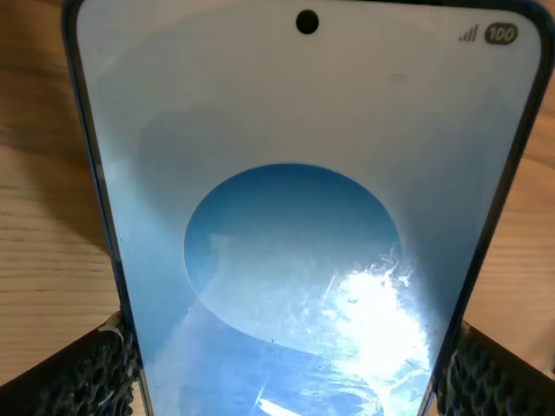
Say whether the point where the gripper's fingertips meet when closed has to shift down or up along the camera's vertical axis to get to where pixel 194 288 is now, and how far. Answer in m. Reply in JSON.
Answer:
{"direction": "up", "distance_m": 0.017}

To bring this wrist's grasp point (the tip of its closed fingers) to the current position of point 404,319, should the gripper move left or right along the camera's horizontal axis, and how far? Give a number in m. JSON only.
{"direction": "right", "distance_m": 0.025}

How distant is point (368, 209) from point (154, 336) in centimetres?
5.6

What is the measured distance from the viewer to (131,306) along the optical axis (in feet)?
0.272

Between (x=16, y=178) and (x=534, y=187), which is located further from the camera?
(x=534, y=187)

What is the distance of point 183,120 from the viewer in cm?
6.3

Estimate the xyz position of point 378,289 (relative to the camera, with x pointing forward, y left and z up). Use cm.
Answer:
(7.6, -2.1, -1.7)

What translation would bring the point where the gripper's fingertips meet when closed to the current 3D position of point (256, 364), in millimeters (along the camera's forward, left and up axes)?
(-8, 8, -3)

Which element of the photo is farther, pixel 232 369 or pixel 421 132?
pixel 232 369

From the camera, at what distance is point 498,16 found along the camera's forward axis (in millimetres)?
53

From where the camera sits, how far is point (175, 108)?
6.2cm

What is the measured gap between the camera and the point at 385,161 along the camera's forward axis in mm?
64

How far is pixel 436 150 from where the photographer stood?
0.063 metres

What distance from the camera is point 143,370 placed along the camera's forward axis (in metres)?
0.092

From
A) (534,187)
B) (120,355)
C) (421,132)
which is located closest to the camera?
(421,132)

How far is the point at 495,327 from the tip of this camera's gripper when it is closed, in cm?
12.5

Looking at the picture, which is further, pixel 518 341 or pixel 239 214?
pixel 518 341

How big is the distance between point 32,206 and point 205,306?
1.99 inches

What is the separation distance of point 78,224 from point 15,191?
16mm

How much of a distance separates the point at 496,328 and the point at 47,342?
18.1 centimetres

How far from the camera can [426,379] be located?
88 millimetres

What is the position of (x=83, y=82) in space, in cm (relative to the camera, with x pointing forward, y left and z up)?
(6.2, 3.1, 2.0)

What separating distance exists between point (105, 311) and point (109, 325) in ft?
0.107

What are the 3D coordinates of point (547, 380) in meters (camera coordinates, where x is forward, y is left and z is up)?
(0.063, -0.047, -0.030)

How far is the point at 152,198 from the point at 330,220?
0.033 meters

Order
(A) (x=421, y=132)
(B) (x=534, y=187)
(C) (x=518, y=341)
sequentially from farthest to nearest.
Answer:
(C) (x=518, y=341) > (B) (x=534, y=187) > (A) (x=421, y=132)

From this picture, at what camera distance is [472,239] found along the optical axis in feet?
0.230
